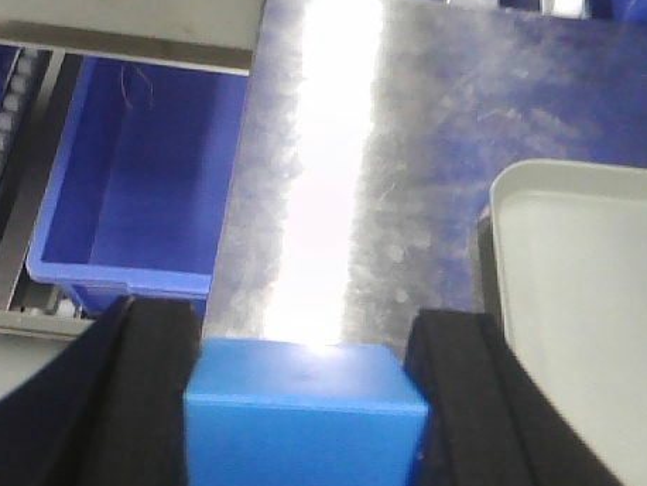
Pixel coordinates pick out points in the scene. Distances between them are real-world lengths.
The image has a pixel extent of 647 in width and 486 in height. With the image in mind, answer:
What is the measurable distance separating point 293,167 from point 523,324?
5.57 inches

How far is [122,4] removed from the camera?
1.613 feet

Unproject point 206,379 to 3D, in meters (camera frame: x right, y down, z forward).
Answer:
(-0.016, 0.019, 0.098)

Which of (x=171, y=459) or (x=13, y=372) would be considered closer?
(x=171, y=459)

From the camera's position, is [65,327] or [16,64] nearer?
[65,327]

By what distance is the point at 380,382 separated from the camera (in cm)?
10.2

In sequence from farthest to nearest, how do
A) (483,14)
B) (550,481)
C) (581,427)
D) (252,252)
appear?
1. (483,14)
2. (252,252)
3. (581,427)
4. (550,481)

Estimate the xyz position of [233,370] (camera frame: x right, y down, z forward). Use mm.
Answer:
(-13, 19, 102)

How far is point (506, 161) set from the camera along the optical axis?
396 millimetres

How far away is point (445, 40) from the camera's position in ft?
1.47

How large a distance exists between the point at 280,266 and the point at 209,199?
0.70m

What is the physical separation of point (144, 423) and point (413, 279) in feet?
0.88

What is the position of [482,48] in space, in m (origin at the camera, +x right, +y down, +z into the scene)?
(0.101, -0.124, 0.445)

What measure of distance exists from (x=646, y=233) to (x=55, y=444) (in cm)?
35.8

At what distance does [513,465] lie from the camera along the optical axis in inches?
3.26

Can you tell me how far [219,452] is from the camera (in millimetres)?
93

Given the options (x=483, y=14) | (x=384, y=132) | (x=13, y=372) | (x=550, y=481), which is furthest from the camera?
(x=13, y=372)

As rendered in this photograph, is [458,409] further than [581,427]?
No

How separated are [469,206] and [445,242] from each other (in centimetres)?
2.8

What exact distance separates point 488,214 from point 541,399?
0.29 meters

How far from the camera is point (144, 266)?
3.107ft

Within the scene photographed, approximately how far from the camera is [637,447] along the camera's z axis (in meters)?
0.31

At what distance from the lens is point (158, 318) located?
0.363ft
